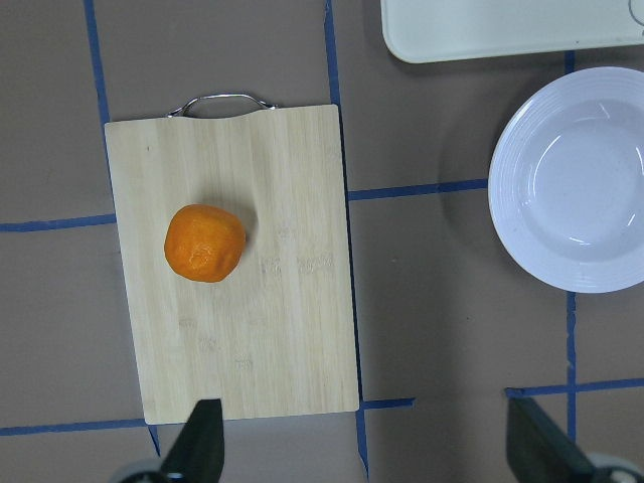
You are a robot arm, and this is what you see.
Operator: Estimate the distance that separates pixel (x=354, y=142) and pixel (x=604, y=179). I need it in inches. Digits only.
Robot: 10.4
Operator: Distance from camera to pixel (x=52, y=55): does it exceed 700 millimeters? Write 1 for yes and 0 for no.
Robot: 0
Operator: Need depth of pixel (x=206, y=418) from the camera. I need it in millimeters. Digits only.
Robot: 133
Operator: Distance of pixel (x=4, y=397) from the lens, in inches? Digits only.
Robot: 20.9
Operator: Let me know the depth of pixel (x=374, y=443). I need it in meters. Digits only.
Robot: 0.537
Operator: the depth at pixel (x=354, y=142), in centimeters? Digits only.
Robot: 48.5
